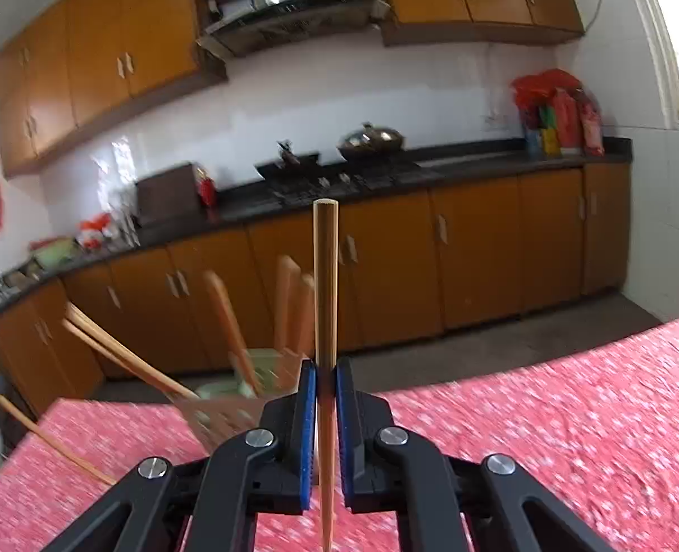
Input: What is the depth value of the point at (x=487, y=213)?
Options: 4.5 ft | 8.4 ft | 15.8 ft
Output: 4.5 ft
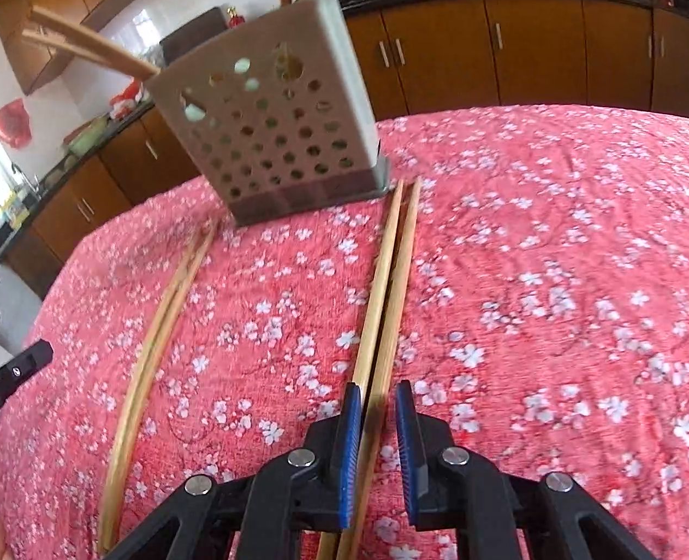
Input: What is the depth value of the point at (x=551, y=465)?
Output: 0.3 ft
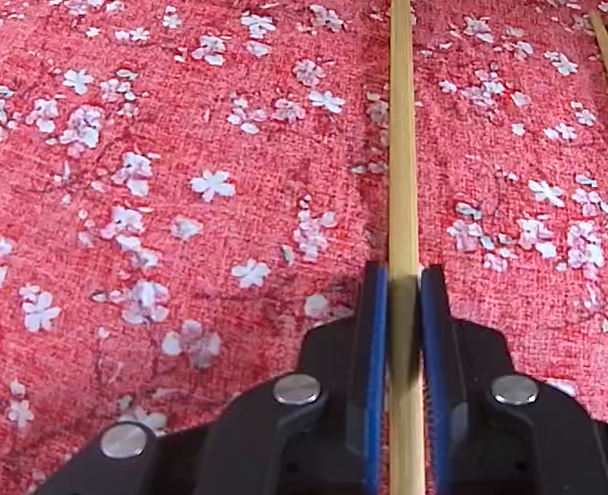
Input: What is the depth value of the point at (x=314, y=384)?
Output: 0.3 ft
